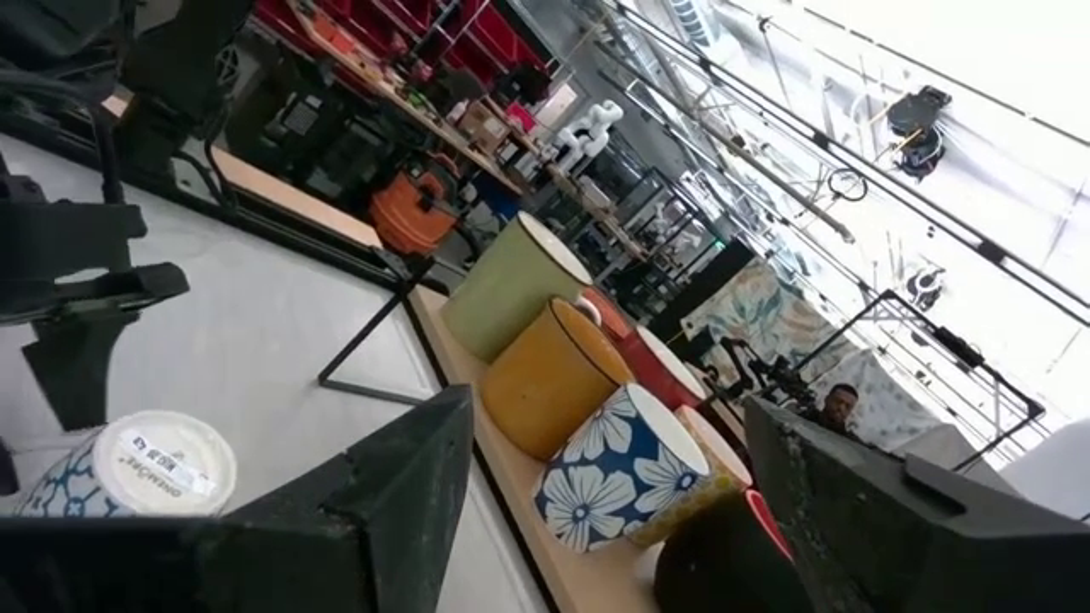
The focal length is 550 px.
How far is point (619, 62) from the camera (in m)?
5.206
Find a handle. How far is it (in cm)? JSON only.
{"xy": [585, 305], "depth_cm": 49.8}
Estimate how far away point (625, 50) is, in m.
5.174
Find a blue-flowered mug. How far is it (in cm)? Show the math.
Location: (631, 462)
Edges: (549, 531), (676, 420)
Size in the image = sqrt((676 - 549)^2 + (531 - 420)^2) = 169 px
Actual size: about 11.4 cm
Depth = focal length * actual size / size in the image = 550 * 11.4 / 169 = 37.1 cm
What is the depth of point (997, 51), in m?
3.165
